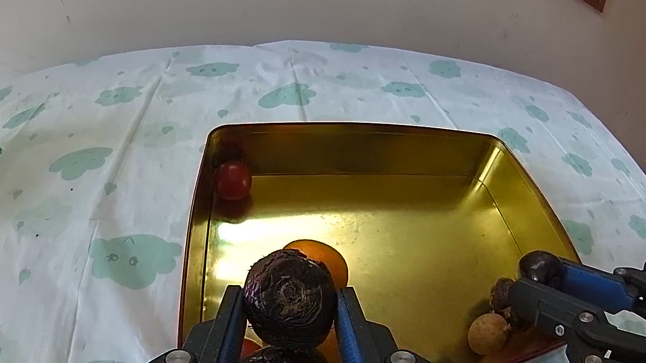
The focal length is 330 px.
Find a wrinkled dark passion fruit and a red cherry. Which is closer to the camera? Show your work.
Wrinkled dark passion fruit: pixel (291, 300), depth ≈ 10.8 cm
Red cherry: pixel (234, 176), depth ≈ 22.8 cm
Depths: 10.8 < 22.8
Closer: wrinkled dark passion fruit
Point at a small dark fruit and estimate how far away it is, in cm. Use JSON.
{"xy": [537, 266], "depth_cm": 12.9}
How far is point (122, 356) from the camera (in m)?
0.158
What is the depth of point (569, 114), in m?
0.422
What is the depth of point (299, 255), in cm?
11.8
